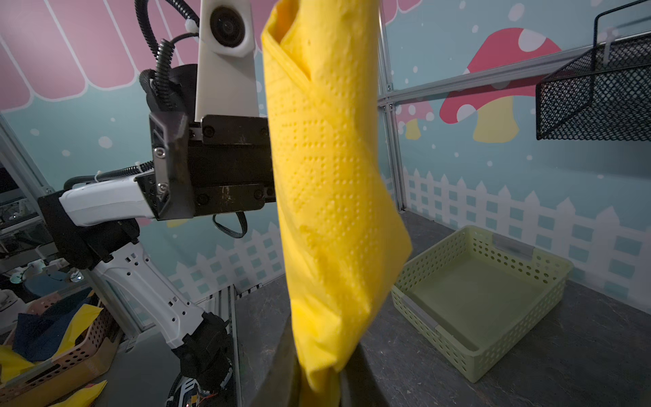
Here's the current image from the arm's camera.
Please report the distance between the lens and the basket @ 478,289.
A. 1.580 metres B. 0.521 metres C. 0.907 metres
B

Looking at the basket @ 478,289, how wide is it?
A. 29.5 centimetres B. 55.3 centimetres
A

